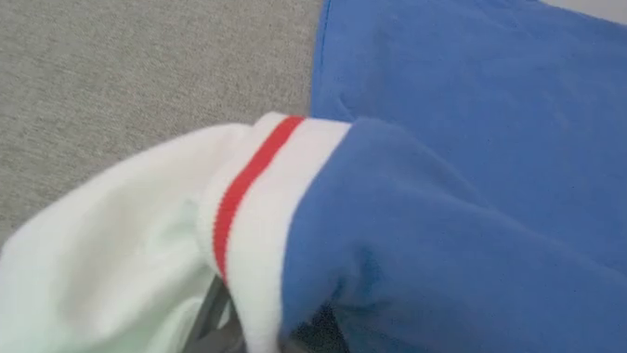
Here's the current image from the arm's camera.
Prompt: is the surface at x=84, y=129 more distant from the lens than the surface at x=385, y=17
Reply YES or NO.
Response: NO

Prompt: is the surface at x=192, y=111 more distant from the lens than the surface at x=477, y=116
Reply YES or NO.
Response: NO

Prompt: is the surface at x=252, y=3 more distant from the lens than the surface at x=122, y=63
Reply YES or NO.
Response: YES

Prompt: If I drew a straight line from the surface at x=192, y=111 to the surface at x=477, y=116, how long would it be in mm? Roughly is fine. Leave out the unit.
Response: 132

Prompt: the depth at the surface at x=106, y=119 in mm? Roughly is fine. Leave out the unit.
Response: 158

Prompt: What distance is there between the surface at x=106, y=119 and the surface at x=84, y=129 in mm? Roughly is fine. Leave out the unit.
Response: 8

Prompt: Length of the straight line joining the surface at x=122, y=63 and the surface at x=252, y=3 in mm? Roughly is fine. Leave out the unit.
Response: 76

